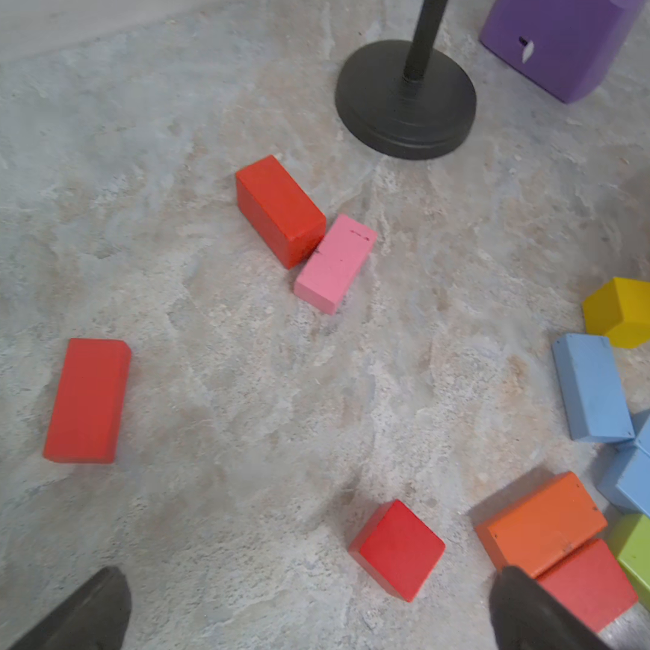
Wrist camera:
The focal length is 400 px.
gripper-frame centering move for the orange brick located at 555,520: Right 4.7 inches and down 2.9 inches
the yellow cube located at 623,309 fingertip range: 9.3 inches
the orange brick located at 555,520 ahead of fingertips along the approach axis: 3.1 inches
